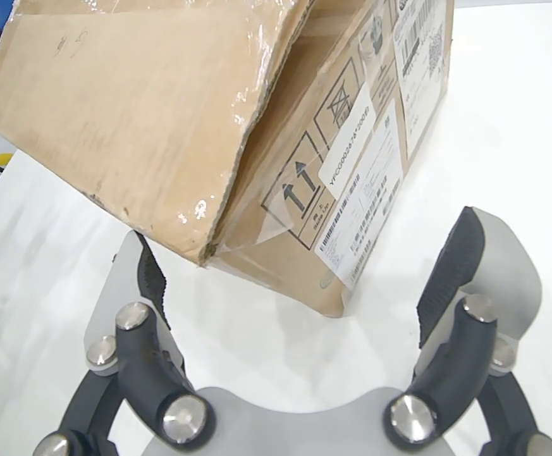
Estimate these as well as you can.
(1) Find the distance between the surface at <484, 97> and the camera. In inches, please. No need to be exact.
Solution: Looks like 10 in.
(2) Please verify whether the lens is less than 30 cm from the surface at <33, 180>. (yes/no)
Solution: No
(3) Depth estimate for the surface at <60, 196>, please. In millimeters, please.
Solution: Estimated at 475 mm.
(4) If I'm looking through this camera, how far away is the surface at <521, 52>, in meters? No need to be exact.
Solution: Depth: 0.25 m.
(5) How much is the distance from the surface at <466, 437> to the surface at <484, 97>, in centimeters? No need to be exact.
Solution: Roughly 27 cm in a straight line.
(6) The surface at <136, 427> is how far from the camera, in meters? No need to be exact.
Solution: It's roughly 0.28 m from the lens.
